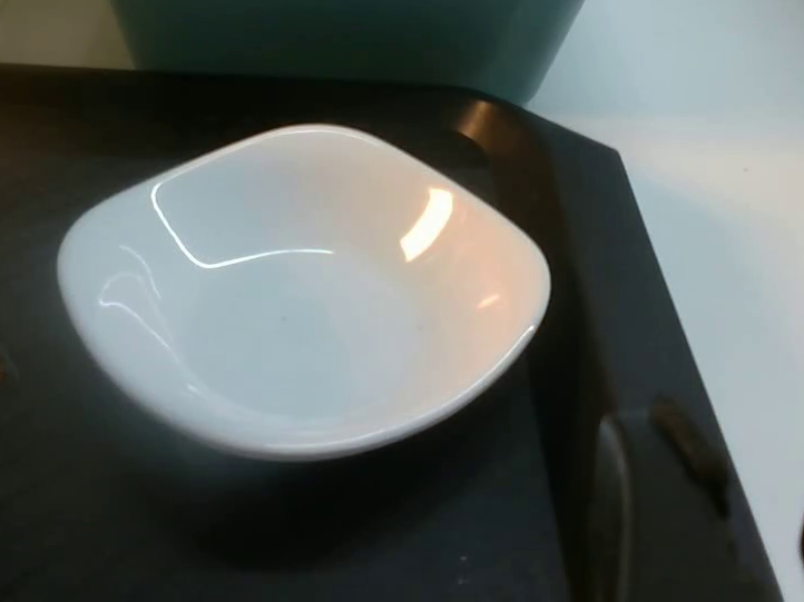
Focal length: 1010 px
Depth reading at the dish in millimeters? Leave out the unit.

319

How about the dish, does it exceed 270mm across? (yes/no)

No

